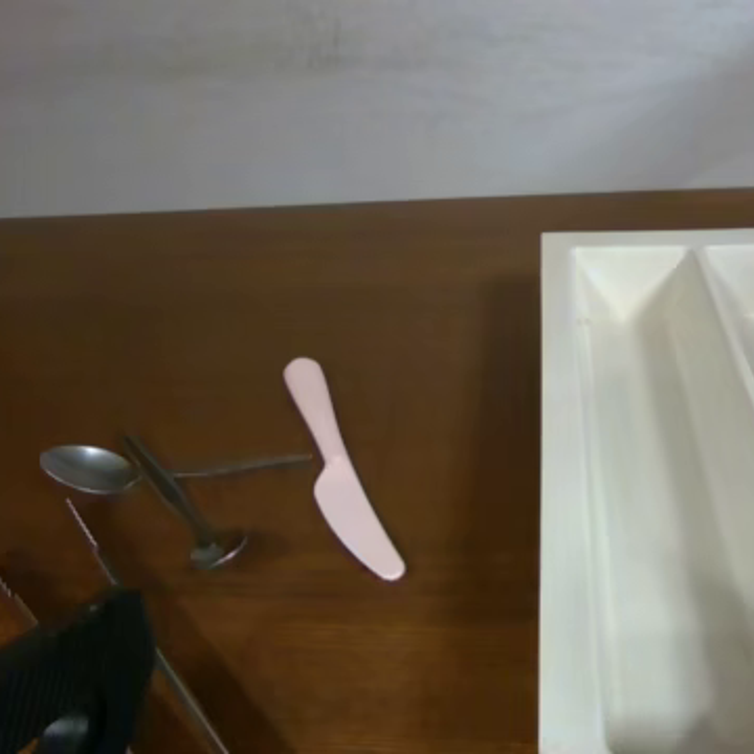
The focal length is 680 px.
- Rotate this picture by 180°. Which side is the utensil at (101, 558) on relative to the pale plastic knife at (338, 491), left or right?
- Right.
- Tracing a straight line with your finger from the handle at (304, 378) toward the utensil at (101, 558), do you move right or left?
- Left.
- Which of the utensil at (101, 558) or the handle at (304, 378) leaves more empty space between itself and the bottom of the image?
- The handle.
